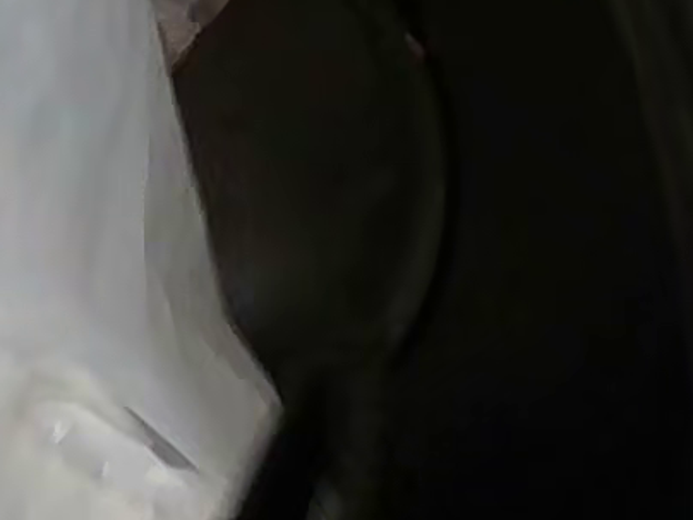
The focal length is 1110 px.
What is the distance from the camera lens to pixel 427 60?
12.76 inches

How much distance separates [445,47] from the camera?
320 millimetres

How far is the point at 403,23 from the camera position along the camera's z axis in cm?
32.2

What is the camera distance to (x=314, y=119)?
1.079ft
